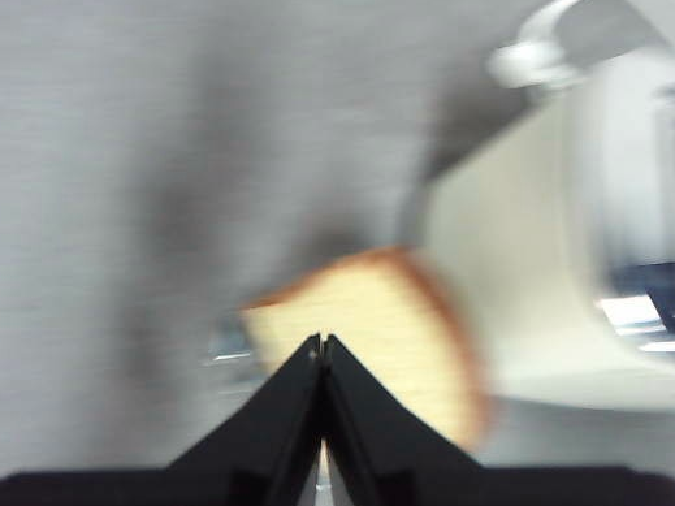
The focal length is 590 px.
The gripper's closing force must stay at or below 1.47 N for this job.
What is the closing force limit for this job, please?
1.47 N
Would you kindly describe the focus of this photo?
Blurry and out of focus
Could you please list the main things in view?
Bread slice, whitish toaster-like appliance, black gripper, grey surface
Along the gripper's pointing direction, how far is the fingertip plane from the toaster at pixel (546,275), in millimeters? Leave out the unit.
117
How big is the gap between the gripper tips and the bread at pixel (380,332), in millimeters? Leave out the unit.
135
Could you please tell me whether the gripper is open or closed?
The gripper looks closed, with its finger tips together.
